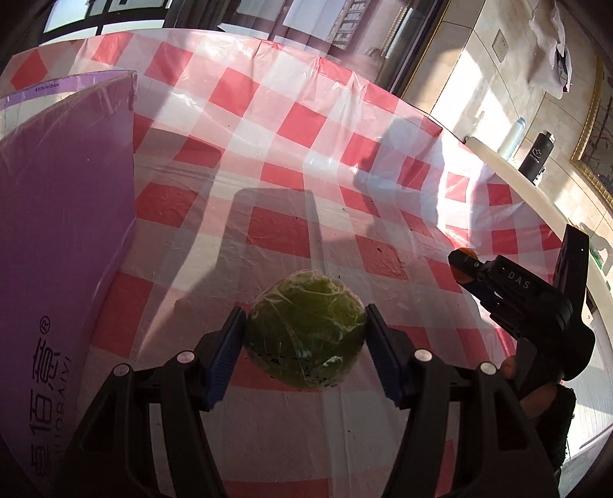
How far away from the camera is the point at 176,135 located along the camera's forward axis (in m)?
0.25

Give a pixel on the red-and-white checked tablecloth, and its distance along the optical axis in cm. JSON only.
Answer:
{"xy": [291, 161], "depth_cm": 32.8}

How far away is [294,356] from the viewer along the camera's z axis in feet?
0.28

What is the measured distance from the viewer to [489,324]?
0.797 ft

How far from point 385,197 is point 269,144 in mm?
204

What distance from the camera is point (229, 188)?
0.766 feet

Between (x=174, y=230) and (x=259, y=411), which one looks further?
(x=174, y=230)

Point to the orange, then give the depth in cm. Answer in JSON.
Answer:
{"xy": [467, 252], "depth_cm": 20.5}

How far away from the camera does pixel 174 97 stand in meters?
0.23

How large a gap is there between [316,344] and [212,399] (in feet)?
0.14

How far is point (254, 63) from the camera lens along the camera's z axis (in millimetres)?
232

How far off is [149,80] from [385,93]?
0.35 m

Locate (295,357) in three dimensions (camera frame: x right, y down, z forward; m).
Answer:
(-0.004, 0.041, 0.085)

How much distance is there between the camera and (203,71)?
0.730 ft

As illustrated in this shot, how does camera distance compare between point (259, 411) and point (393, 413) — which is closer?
point (259, 411)

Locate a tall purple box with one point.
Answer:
[61, 238]

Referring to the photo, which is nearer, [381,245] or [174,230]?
[174,230]

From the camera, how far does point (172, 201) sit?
18.9 cm

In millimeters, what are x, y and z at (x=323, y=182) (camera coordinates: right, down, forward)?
(26, -99, 325)

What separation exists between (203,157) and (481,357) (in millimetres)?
408
